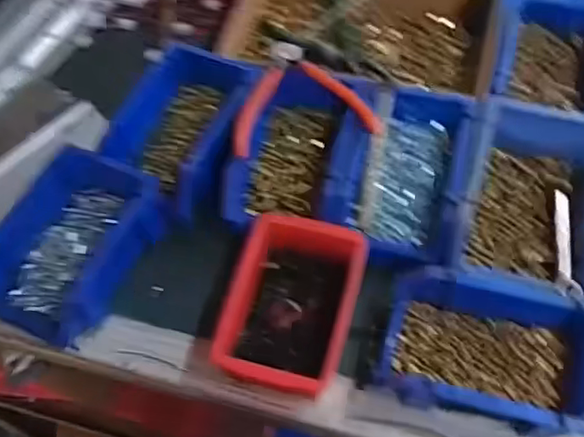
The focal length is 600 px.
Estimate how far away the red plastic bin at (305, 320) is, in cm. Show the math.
Edge pixels: (314, 220), (267, 388)
Actual span ≈ 15.2 cm
Apparent span = √((314 − 267)² + (388 − 220)²) = 174 px
Depth = focal length × actual span ÷ apparent span = 600 × 15.2 ÷ 174 = 52.4 cm
